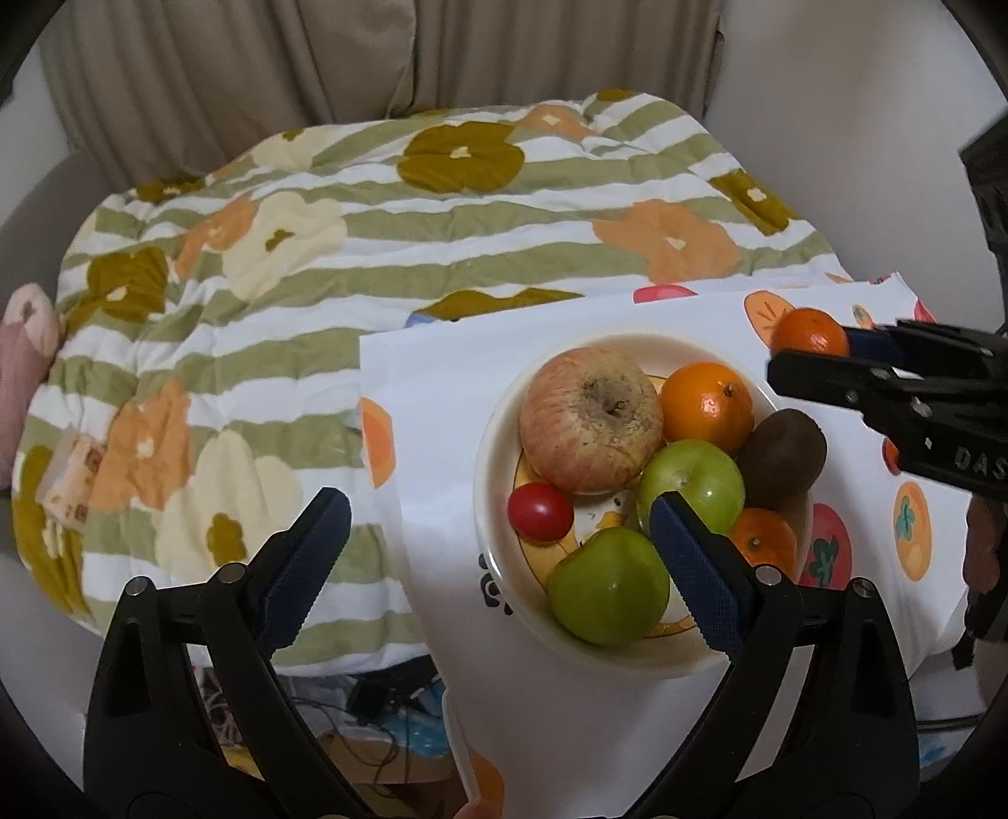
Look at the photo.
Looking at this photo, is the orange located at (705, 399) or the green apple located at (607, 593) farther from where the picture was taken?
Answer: orange
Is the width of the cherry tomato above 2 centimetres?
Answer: Yes
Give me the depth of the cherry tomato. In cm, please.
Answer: 17.4
